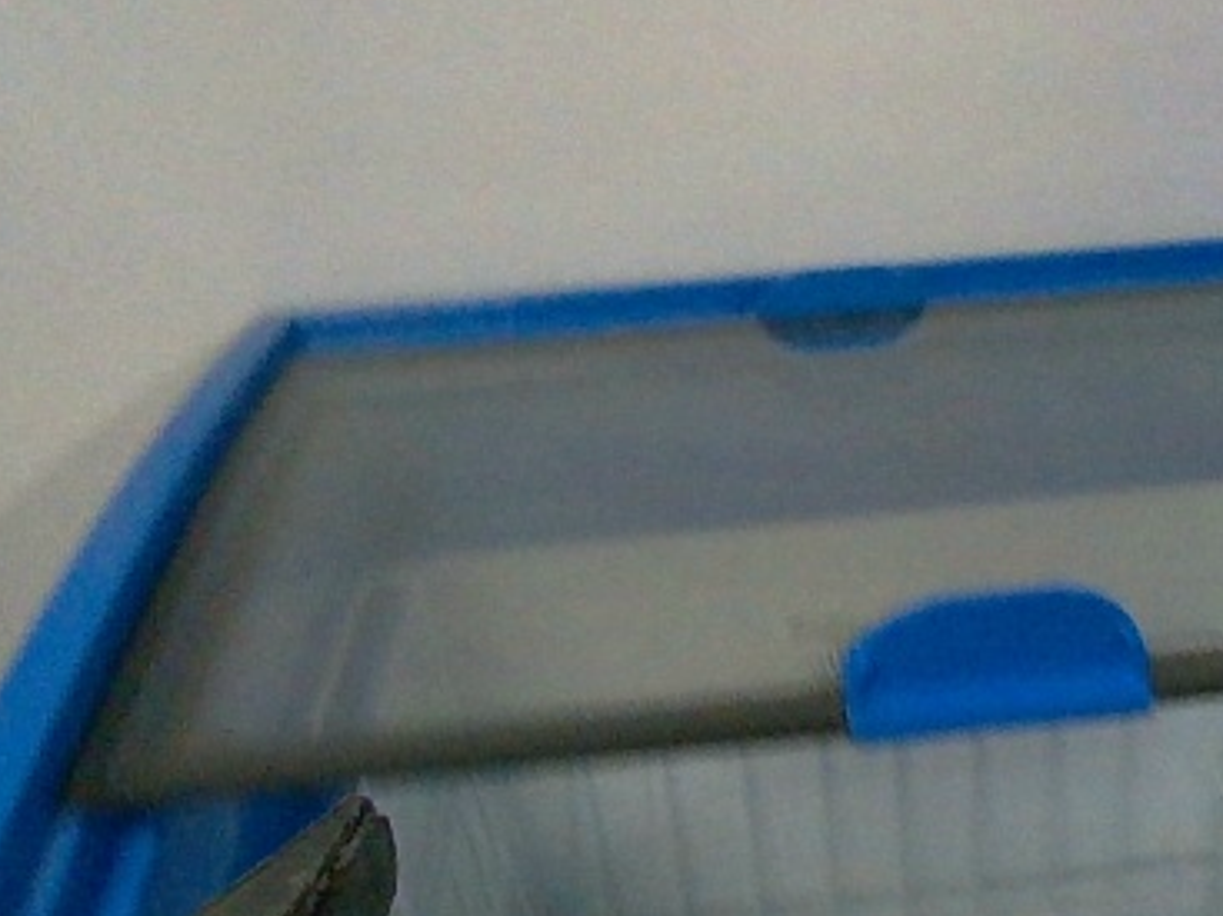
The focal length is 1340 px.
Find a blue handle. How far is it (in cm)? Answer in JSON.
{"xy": [994, 661], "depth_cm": 33.7}
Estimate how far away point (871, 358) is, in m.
0.552
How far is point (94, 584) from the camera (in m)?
0.381
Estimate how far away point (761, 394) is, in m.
0.523
